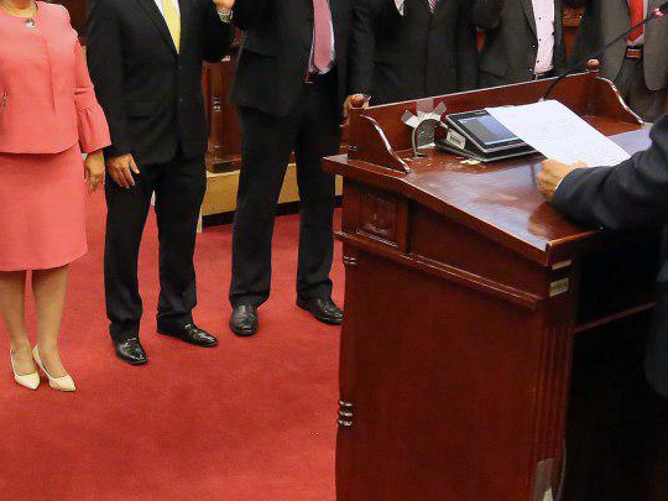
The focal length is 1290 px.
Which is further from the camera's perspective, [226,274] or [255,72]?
[226,274]

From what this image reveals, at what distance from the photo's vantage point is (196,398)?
3.61 meters

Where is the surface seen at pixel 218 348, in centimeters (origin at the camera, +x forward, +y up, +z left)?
(396, -30, 36)

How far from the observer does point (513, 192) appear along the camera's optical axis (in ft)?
6.88

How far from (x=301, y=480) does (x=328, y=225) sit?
1147 mm

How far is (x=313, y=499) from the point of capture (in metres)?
3.09

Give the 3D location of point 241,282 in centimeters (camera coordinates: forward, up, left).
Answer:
(410, -10, 29)

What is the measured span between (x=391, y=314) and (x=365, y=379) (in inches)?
5.3

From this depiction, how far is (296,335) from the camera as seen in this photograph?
4082 millimetres

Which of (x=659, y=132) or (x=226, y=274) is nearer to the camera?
(x=659, y=132)

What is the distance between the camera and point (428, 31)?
13.4 ft

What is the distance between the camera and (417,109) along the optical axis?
92.1 inches

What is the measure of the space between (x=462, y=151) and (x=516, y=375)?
49 centimetres

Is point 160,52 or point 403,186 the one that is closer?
point 403,186

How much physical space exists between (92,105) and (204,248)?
1.41 meters

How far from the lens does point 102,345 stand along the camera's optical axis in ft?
13.0

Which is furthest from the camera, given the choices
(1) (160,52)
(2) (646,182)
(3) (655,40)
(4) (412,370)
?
(3) (655,40)

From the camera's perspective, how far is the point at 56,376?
3.63 m

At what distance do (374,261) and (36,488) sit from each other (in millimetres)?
1345

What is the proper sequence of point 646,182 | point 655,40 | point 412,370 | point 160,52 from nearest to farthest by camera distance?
point 646,182 → point 412,370 → point 160,52 → point 655,40

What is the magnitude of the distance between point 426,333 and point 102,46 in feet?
6.06

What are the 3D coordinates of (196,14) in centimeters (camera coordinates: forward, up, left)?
(373, 69, 40)

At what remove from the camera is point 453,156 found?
2284 millimetres
